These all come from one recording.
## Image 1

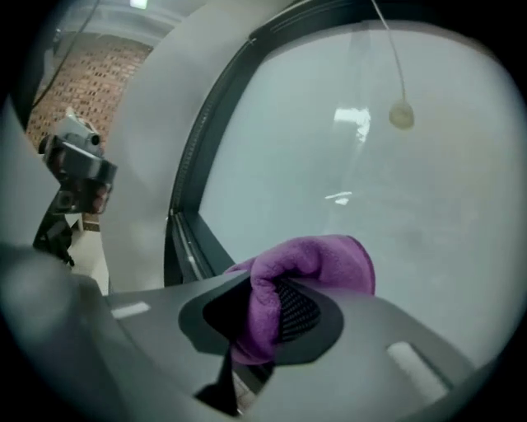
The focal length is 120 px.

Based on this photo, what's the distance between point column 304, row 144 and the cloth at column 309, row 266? They're about 18.5cm apart.
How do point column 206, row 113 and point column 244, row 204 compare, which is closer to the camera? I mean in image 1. The closer one is point column 244, row 204.
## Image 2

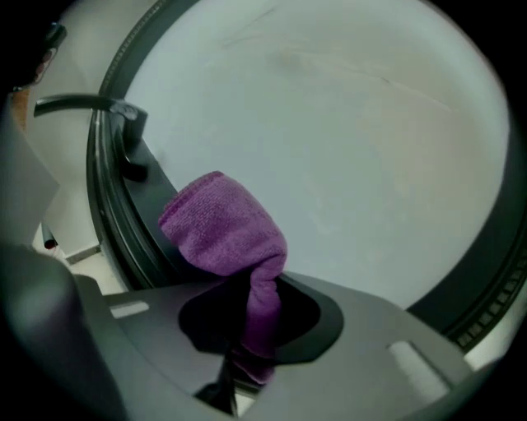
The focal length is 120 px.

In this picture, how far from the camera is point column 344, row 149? About 9.4cm.
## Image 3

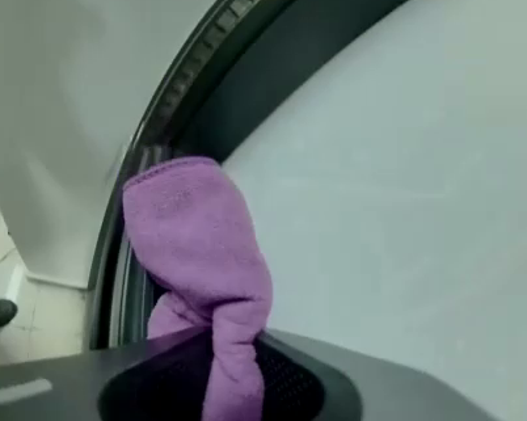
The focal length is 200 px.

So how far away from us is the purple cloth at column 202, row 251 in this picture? Roughly 9.2cm from the viewpoint.
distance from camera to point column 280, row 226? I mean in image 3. That's 12.8cm.
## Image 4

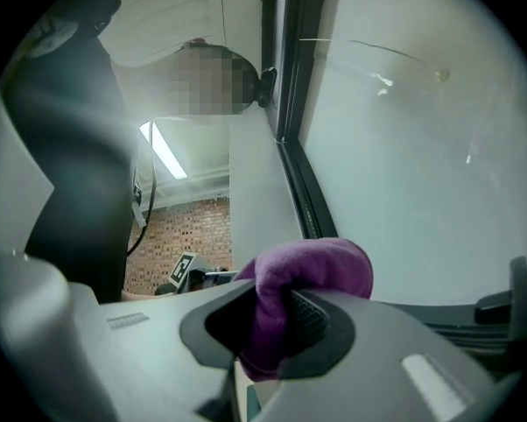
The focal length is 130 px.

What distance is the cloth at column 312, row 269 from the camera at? The camera is 8.5cm from the cloth at column 312, row 269.
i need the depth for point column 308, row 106 44.5cm from the camera.
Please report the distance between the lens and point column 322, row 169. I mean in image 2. It's 10.2cm away.
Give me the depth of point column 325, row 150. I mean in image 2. 9.9cm from the camera.
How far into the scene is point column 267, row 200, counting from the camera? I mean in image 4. The camera is 56.7cm from point column 267, row 200.
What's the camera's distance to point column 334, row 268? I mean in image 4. It's about 8.6cm away.
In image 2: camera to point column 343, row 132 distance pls Roughly 9.3cm.
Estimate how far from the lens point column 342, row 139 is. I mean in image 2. About 9.4cm from the camera.
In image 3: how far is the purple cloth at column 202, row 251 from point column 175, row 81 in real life My estimate is 14.8cm.
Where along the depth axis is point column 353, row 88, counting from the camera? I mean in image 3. That's 12.1cm.
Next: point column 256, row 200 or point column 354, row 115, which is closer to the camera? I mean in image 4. The nearer one is point column 354, row 115.
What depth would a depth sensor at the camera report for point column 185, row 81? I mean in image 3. Approximately 14.6cm.
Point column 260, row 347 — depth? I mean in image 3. The camera is 8.3cm from point column 260, row 347.
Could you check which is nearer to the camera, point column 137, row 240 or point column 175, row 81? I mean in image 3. Pretty sure it's point column 137, row 240.
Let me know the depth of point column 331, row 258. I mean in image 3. 9.8cm, roughly.
